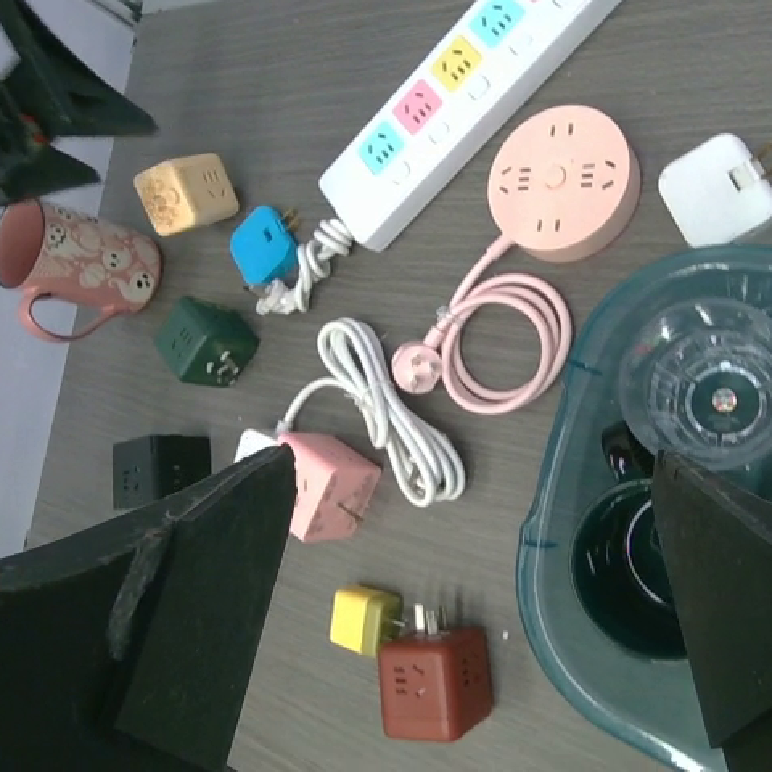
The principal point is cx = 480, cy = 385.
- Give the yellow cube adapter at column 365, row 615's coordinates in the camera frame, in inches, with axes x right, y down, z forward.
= -3.2, 6.5, 17.6
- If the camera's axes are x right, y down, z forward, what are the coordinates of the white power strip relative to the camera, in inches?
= 0.7, -9.4, 17.6
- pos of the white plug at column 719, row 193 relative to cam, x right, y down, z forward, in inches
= 5.7, -4.6, 15.0
